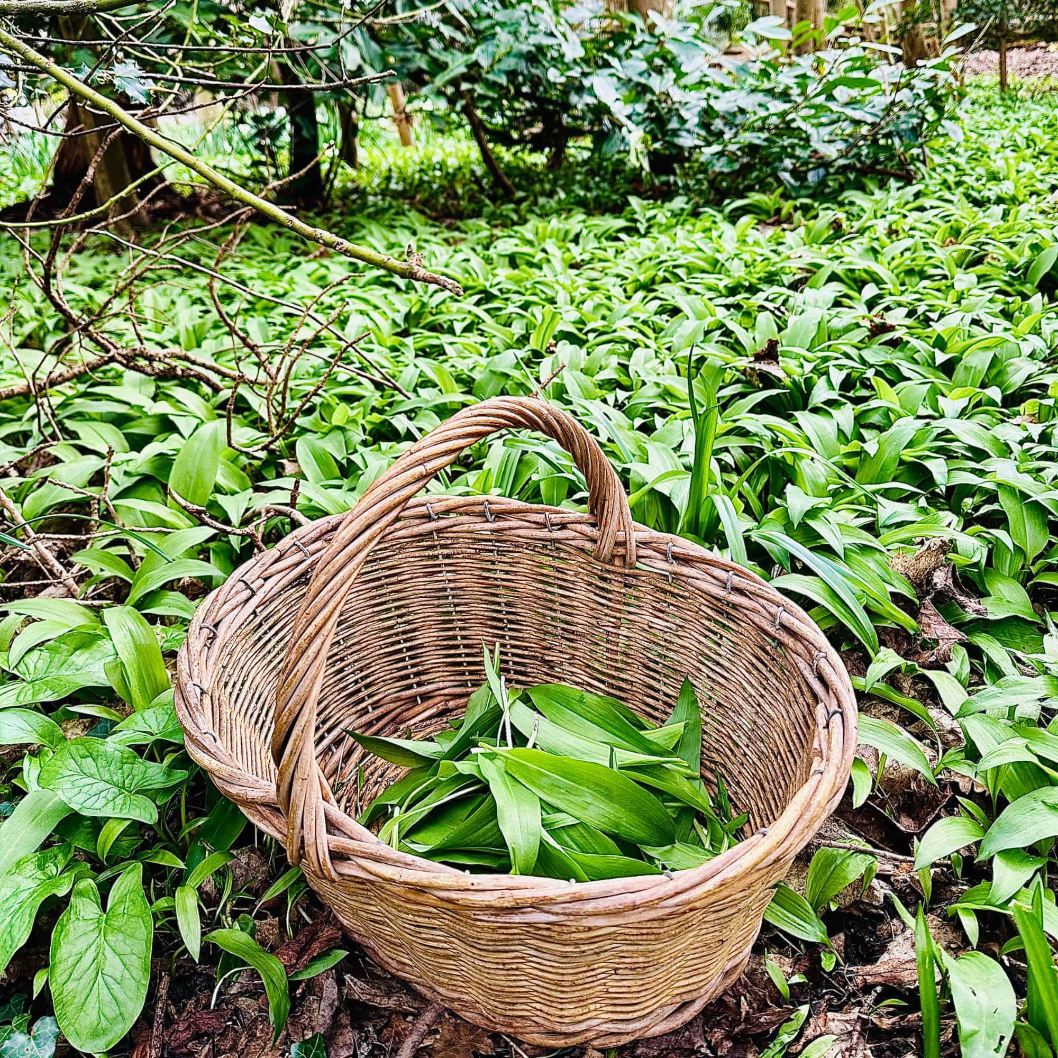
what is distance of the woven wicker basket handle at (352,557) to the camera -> That's 0.726 metres.
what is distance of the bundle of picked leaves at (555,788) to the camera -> That's 0.836 metres.
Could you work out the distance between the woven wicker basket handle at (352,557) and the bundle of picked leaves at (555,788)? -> Around 0.221 metres, point to point.
